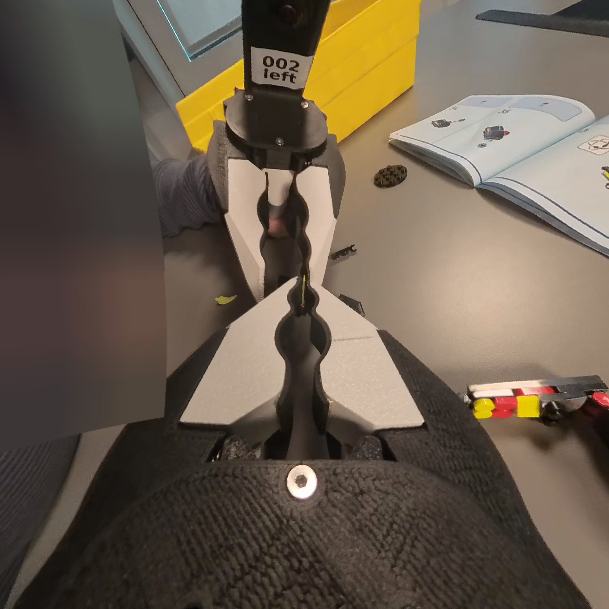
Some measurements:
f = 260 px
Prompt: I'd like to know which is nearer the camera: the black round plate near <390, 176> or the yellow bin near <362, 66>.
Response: The black round plate is nearer.

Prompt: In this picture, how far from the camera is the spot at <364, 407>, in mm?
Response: Depth: 68 millimeters.

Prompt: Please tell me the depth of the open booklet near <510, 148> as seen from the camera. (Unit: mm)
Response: 207 millimeters from the camera.

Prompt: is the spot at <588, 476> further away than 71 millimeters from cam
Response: Yes.

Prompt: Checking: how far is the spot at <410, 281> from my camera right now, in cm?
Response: Around 18.4 centimeters.

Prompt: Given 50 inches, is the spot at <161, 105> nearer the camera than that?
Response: No.

